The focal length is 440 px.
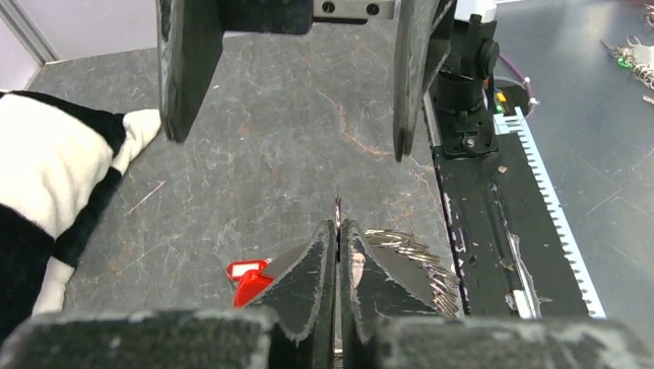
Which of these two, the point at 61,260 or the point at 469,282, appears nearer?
the point at 469,282

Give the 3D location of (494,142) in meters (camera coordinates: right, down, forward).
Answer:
(0.216, -0.055, 0.558)

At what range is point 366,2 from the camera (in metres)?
0.191

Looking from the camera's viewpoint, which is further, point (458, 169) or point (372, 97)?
point (372, 97)

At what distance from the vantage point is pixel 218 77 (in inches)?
29.66

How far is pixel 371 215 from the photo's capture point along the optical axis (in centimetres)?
52.8

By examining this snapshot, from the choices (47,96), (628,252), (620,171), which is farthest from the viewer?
(47,96)

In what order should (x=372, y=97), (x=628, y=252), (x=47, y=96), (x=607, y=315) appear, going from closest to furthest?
(x=607, y=315), (x=628, y=252), (x=47, y=96), (x=372, y=97)

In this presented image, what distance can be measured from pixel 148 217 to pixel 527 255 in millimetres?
464

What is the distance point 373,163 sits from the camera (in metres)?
0.578

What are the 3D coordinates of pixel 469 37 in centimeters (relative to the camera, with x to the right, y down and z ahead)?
(16.3, -16.9, 49.1)

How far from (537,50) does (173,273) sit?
61.6 centimetres

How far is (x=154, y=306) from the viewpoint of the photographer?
1.640 feet

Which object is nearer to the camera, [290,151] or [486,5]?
[486,5]

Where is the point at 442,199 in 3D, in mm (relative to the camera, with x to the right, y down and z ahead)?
(140, 18, 529)

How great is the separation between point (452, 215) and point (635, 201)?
0.204 m

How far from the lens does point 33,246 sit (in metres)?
0.479

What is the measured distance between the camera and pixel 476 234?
1.601 ft

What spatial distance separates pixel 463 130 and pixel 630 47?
31.0 cm

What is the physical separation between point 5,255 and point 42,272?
0.046 meters

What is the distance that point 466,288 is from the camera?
0.453 meters

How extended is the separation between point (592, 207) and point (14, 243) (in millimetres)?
622

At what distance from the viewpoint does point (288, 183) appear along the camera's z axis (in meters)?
0.580
